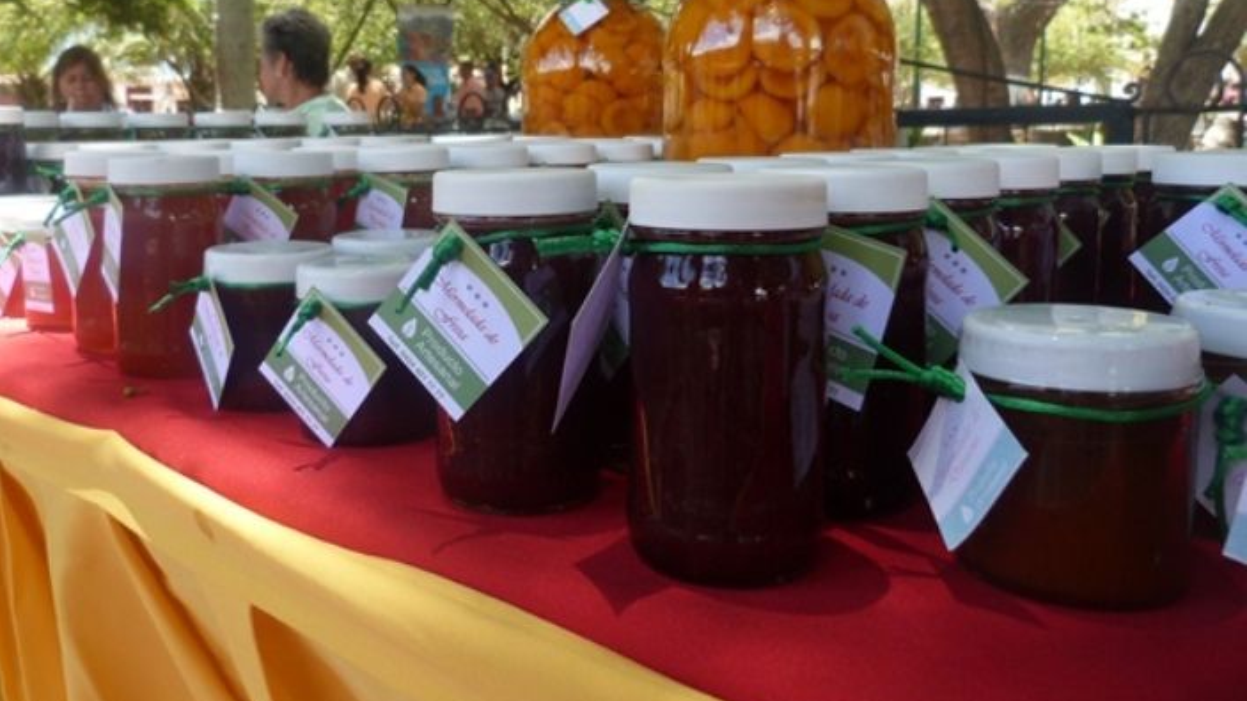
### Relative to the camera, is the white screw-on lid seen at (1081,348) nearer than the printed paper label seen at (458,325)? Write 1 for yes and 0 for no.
1

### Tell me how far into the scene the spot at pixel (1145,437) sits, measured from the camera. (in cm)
53.3

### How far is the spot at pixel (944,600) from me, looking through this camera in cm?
55.7

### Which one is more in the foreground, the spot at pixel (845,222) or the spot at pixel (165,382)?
spot at pixel (845,222)

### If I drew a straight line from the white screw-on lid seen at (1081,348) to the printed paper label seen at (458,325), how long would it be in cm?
23.8

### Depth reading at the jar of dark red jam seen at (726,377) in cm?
56.3

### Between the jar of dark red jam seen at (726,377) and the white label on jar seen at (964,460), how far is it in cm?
9.1

